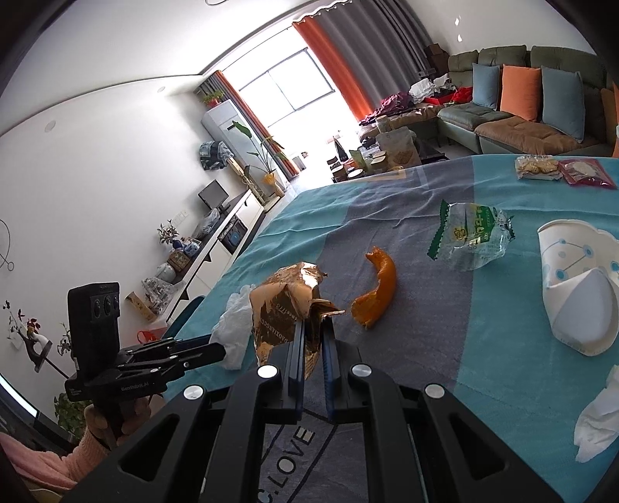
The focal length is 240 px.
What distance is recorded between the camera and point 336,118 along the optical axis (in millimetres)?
3360

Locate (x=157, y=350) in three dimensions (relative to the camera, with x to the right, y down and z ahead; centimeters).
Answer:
(-12.9, 6.8, 16.0)

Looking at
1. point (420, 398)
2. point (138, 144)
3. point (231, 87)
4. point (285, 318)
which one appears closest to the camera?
point (420, 398)

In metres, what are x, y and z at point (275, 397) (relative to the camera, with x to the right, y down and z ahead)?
(-0.012, 0.041, 0.068)

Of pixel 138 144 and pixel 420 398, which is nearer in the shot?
pixel 420 398

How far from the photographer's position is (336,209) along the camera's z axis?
1.061 ft

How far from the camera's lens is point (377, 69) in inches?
95.11

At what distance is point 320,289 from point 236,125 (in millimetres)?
3482

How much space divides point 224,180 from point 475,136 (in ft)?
9.874

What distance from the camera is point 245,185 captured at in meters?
3.263

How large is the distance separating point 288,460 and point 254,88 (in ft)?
14.371

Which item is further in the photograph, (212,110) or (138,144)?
(212,110)

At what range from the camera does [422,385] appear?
116 millimetres

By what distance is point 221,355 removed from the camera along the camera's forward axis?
0.593 ft

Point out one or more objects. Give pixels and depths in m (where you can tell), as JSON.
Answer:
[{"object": "squashed paper cup", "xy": [577, 294]}, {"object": "clear green-printed bag", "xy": [470, 236]}, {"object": "orange peel", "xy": [377, 288], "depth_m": 0.163}, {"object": "gold wrapper", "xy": [282, 310], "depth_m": 0.128}]

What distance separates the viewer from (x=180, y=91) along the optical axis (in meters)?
2.456

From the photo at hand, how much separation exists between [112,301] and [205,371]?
123 millimetres

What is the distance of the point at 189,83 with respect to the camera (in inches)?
94.53
